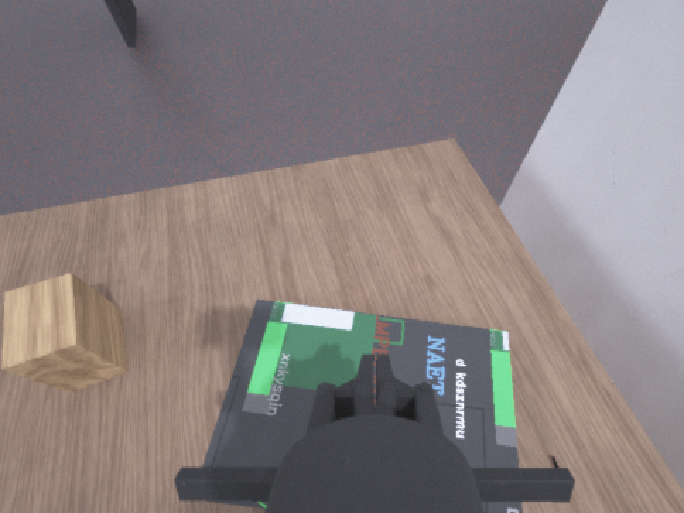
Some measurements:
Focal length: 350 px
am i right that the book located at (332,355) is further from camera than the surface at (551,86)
no

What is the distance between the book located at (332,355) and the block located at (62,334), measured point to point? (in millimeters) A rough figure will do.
183 mm

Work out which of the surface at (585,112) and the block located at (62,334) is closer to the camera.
the block located at (62,334)

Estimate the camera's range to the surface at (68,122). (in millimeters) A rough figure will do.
1960 mm

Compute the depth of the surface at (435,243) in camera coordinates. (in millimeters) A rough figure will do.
366 mm

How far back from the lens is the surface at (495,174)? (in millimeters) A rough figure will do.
1706 mm

